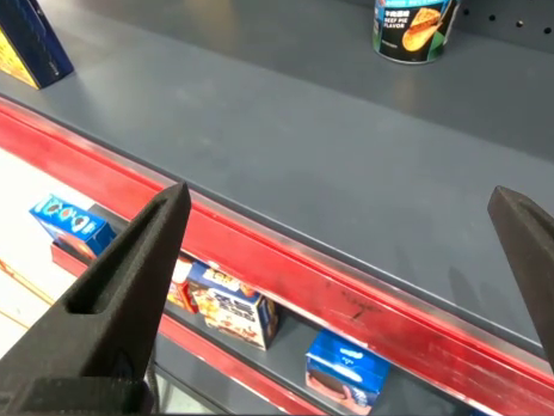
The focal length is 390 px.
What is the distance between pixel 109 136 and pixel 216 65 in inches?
4.69

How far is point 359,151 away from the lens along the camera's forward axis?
0.297m

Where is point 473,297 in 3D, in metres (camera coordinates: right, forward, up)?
(0.113, 0.213, -0.051)

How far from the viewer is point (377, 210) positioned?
26.5 cm

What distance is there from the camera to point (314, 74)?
1.165ft

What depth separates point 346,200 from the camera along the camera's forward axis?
27.2 centimetres

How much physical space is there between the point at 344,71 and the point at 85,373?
13.37 inches

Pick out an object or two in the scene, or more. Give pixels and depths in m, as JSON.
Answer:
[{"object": "green can", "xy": [414, 22], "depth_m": 0.340}, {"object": "grey shelf", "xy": [413, 150], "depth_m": 0.295}]

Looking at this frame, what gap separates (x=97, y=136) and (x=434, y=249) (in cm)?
27.4

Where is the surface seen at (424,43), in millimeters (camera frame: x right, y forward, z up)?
(138, 350, 153)

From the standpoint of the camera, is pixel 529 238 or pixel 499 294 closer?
pixel 529 238

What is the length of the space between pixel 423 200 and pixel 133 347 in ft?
0.753

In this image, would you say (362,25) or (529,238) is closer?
(529,238)

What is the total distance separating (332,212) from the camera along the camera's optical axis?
0.875 ft

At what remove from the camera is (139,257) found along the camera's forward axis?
8.9cm

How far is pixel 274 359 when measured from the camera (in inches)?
23.08

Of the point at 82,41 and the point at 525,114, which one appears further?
the point at 82,41

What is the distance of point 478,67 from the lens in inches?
13.59
